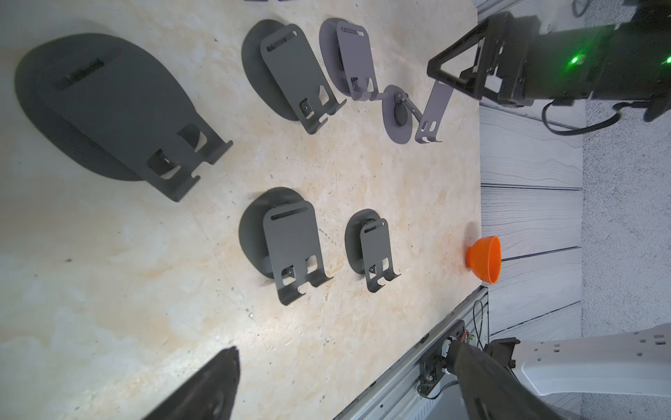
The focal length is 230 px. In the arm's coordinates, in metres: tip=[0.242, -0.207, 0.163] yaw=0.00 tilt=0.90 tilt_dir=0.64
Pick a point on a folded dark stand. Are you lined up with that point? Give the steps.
Folded dark stand: at (108, 109)
Spot straight below the gripper: (220, 289)
Gap right in the picture ≈ -0.069 m
Gap up in the picture ≈ 0.114 m
Picture right, in the arm's axes = (cos(yaw), sin(yaw)) = (cos(0.00), sin(0.00)) = (1.000, 0.000)
Picture up, in the arm's axes = (-sin(yaw), cos(yaw)) = (0.000, 1.000)
Move = gap right × picture right + gap up × picture up = -0.069 × (1.000, 0.000) + 0.114 × (0.000, 1.000) = (-0.069, 0.114) m
Goal = tip + move = (0.242, -0.207) + (-0.069, 0.114) = (0.173, -0.093) m
Distance to move = √((-0.069)² + 0.114²) = 0.133 m
Lined up (within 0.02 m)? 0.133 ≥ 0.02, so no
